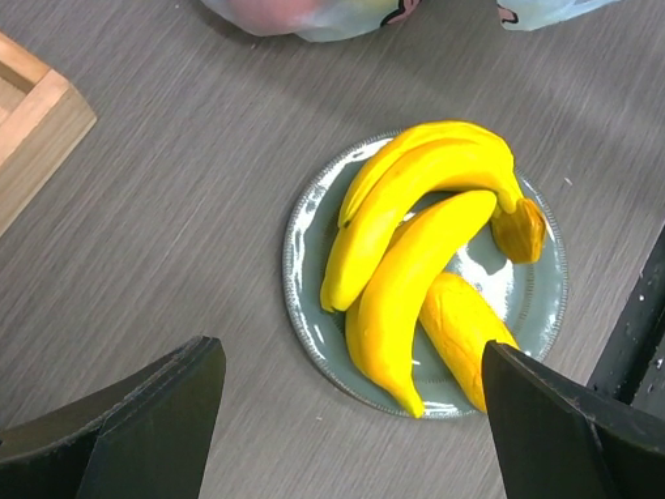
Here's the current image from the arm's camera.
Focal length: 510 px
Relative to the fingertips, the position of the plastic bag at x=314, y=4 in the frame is higher.
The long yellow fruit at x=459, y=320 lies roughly 20.7cm from the fingertips.
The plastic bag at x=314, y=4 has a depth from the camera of 35.1cm.
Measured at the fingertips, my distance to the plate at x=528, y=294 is 28.5cm.
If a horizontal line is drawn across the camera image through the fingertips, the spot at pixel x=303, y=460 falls below it.
